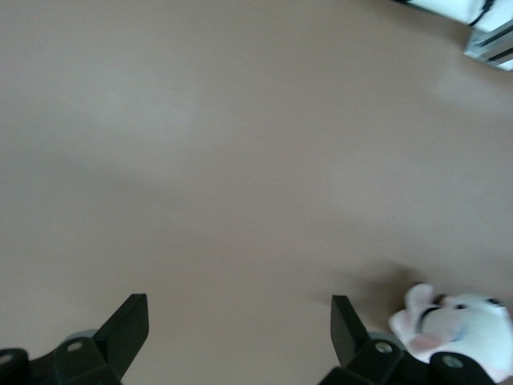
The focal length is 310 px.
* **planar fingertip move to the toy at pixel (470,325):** right 27.1 centimeters / down 11.5 centimeters
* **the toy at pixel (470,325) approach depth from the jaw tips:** 20.6 centimeters
